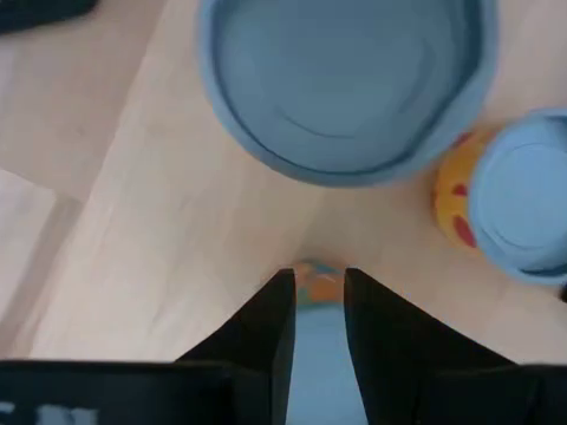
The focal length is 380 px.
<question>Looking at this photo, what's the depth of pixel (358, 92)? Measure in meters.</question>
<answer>about 0.090 meters</answer>
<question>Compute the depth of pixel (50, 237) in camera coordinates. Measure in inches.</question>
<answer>about 6.6 inches</answer>
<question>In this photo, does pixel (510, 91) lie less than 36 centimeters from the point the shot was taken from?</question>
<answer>yes</answer>
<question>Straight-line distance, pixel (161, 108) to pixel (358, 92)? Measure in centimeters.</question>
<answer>about 10.3 centimeters</answer>
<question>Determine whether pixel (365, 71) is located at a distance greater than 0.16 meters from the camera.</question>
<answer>no</answer>
